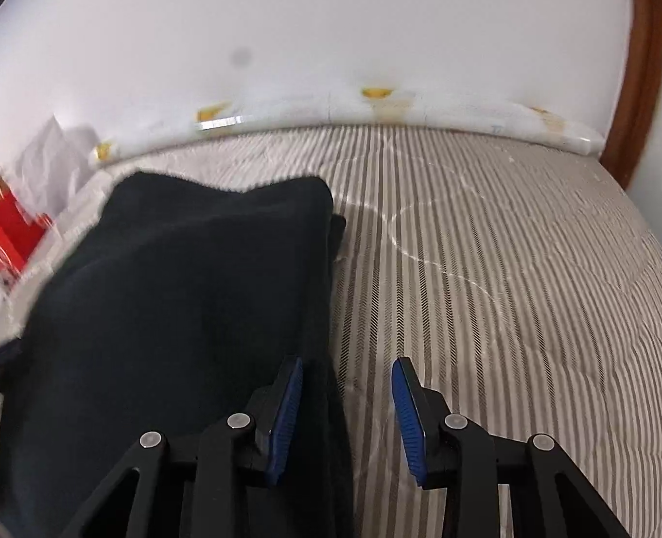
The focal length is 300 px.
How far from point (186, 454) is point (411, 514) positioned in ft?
0.332

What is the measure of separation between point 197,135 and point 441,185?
36.1 centimetres

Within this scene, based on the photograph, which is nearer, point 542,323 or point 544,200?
point 542,323

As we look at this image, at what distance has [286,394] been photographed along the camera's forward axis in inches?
3.53

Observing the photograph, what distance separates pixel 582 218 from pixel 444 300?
8.08 inches

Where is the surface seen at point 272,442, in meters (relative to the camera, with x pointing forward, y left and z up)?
(0.068, 0.016, -0.044)

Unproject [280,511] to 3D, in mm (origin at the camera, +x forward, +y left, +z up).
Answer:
(84, 20, -88)

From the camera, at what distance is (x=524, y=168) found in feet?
0.940

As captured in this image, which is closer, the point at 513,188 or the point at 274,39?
the point at 513,188

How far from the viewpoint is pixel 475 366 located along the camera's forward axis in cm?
14.4

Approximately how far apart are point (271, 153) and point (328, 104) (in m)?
0.111

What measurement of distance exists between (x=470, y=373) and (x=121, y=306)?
0.659 feet

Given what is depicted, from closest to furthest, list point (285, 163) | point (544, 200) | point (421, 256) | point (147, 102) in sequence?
point (421, 256) → point (544, 200) → point (285, 163) → point (147, 102)

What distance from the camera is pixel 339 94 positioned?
36.7cm

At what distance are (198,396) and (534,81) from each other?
0.559 metres

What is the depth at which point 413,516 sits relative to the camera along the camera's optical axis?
97 millimetres

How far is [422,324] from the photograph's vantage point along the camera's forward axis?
0.165 meters

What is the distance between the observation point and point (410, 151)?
1.023 feet

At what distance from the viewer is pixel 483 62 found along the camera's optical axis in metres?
0.332

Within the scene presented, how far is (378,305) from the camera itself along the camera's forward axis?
177 millimetres

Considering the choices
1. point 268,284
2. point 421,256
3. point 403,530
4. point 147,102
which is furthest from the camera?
point 147,102

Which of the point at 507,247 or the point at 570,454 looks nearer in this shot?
the point at 570,454

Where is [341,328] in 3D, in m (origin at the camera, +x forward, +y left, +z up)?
(0.169, -0.006, -0.033)
